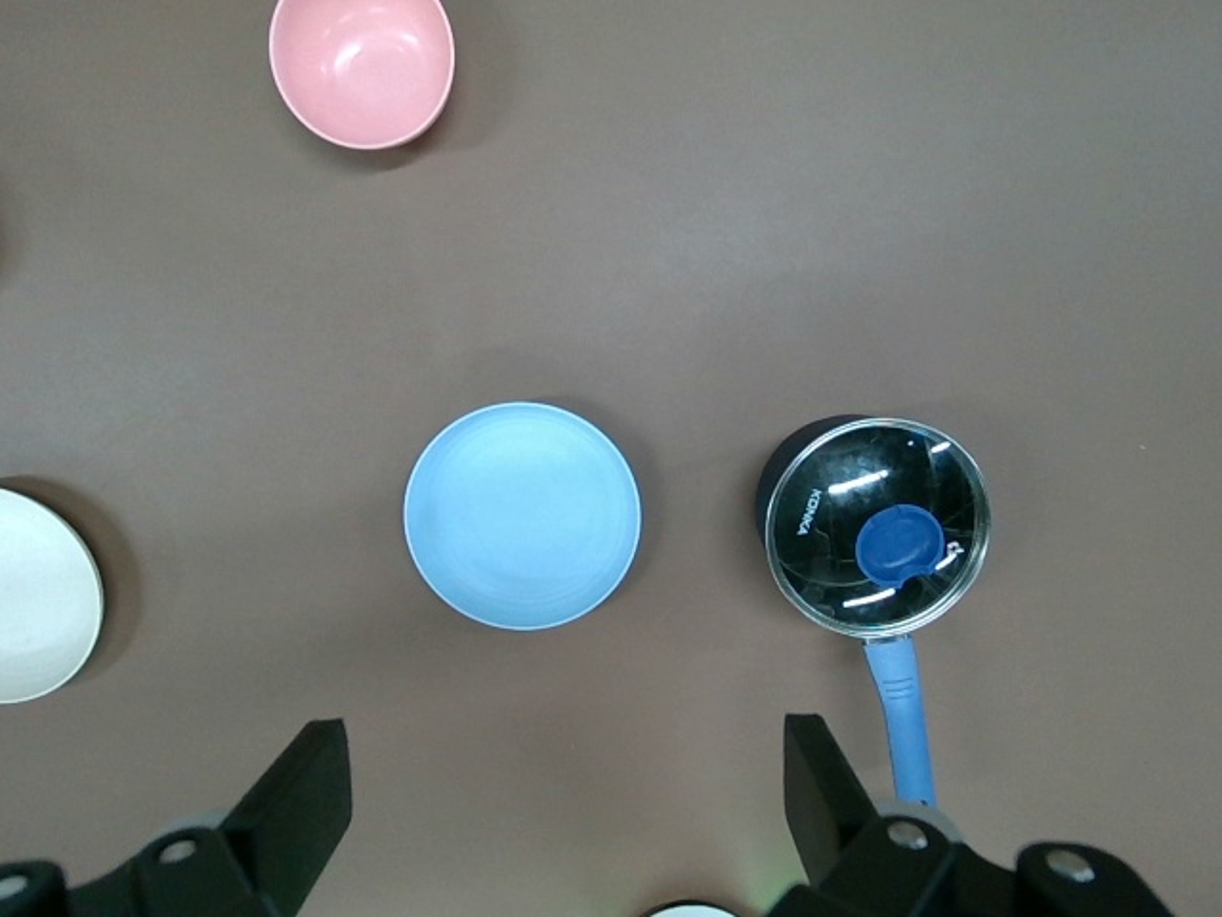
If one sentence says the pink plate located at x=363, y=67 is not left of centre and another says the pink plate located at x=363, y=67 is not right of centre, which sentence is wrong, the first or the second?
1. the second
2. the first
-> 2.
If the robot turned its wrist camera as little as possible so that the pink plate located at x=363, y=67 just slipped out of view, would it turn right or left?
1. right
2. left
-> 1.
